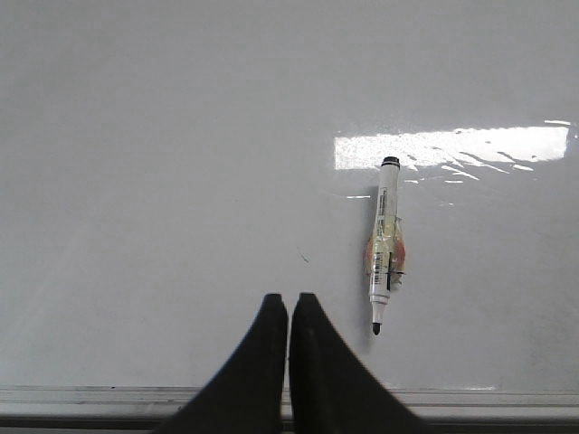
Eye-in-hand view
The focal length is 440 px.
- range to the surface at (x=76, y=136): 40.0 centimeters
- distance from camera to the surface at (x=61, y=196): 37.3 centimeters
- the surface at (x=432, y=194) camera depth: 37.4 centimeters
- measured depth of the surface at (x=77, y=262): 34.7 centimeters
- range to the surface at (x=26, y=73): 43.3 centimeters
